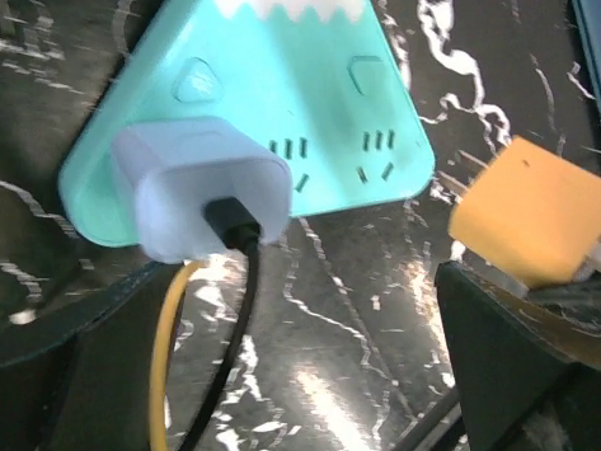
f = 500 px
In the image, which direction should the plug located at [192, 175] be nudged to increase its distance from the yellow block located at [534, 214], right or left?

left

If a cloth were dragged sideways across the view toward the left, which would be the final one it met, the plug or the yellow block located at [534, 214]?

the plug

